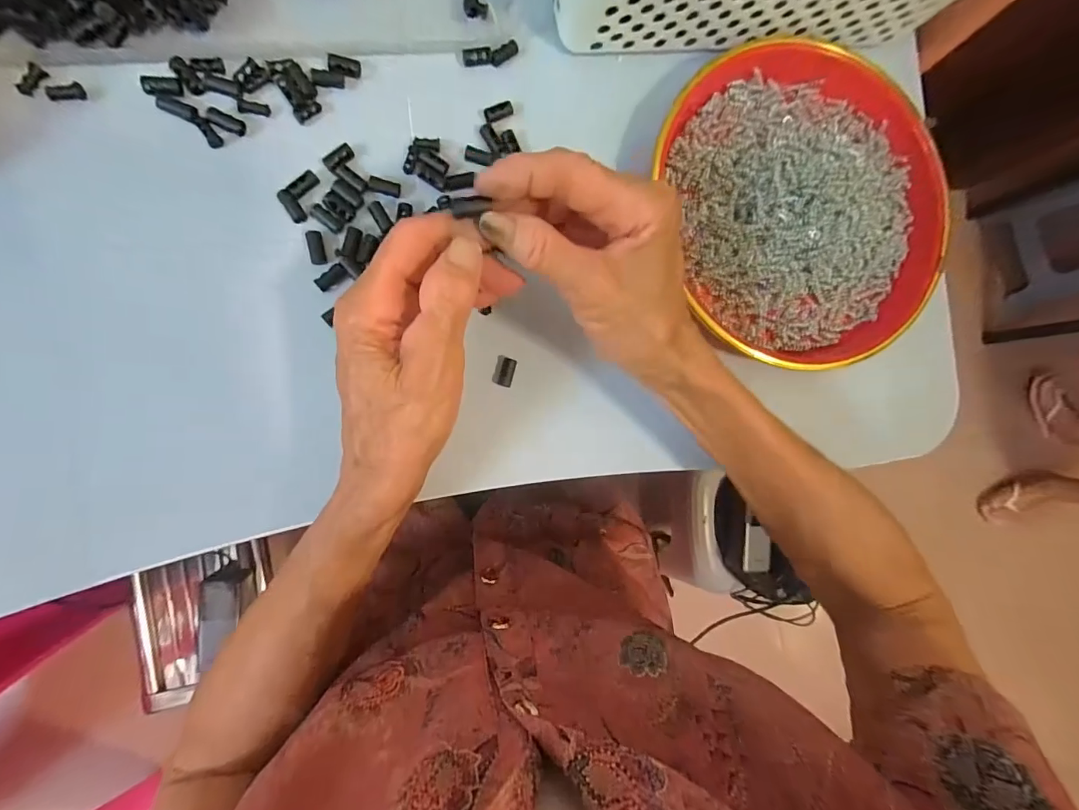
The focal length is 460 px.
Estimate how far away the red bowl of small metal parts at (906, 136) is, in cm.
31.7
